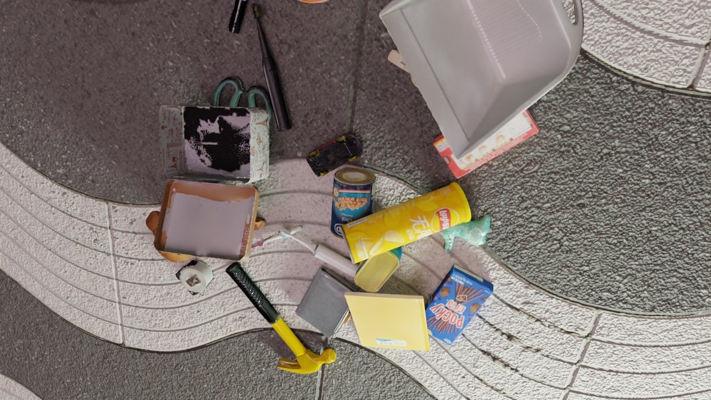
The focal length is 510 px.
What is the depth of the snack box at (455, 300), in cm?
97.8
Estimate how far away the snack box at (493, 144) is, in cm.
83.0
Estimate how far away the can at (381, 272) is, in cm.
93.7
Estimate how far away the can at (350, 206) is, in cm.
90.7
